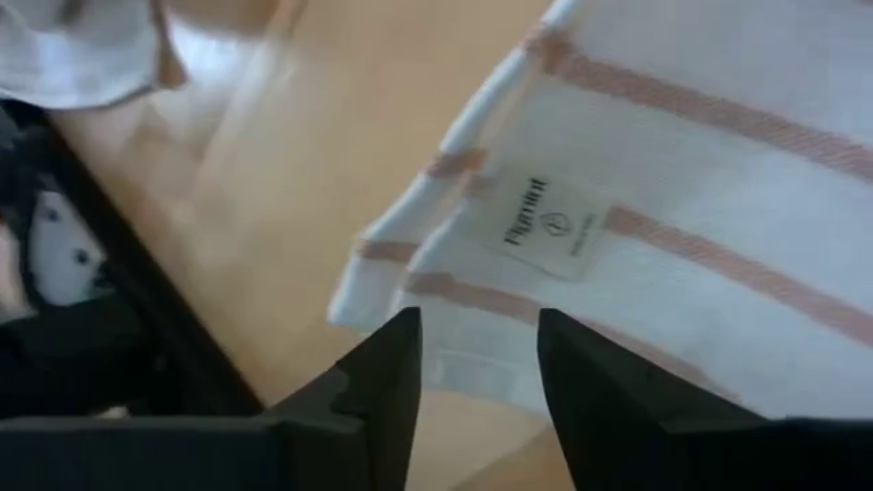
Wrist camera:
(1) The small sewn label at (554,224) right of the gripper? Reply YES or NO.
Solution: YES.
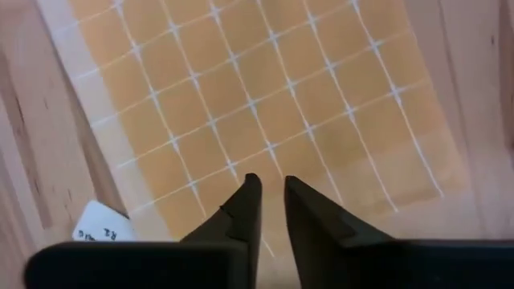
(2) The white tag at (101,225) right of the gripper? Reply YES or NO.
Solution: NO.
